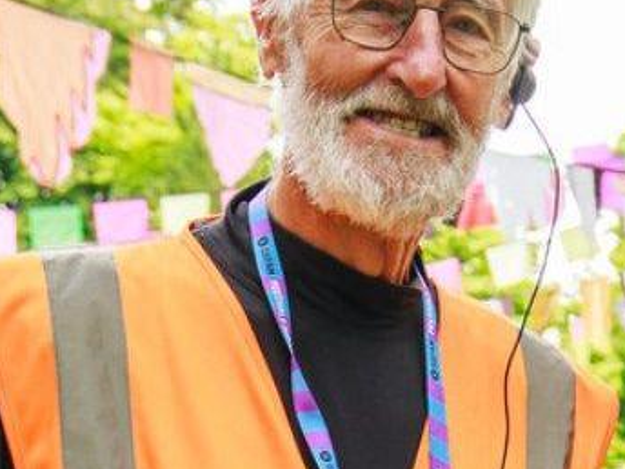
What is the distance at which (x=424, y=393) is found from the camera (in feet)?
8.55

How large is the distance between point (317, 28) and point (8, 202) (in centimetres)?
1960

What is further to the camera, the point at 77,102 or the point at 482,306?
the point at 77,102

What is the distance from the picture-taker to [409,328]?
8.69 feet

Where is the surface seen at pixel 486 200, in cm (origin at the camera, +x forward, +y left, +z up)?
(1285, -115, 22)

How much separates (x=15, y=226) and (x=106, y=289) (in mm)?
10157

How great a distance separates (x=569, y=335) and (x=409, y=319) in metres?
18.2

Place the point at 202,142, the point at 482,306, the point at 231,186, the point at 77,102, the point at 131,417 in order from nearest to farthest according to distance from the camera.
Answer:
the point at 131,417 → the point at 482,306 → the point at 77,102 → the point at 231,186 → the point at 202,142

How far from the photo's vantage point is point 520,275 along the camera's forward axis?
13933 mm

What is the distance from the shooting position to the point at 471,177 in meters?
2.63

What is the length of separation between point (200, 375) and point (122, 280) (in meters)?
0.16

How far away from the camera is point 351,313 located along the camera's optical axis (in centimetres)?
258

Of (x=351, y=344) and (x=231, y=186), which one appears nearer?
(x=351, y=344)

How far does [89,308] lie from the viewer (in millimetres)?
2414

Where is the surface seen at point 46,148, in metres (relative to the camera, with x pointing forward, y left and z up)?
(9.59, 1.28, 0.42)

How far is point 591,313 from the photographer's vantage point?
49.0ft

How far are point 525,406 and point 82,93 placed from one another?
6.82 meters

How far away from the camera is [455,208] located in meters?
2.63

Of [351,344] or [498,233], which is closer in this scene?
[351,344]

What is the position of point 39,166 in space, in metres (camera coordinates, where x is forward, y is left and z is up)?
(9.87, 1.36, 0.34)

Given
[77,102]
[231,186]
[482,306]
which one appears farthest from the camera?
[231,186]

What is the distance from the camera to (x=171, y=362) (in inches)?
95.7

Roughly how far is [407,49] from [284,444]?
1.74ft
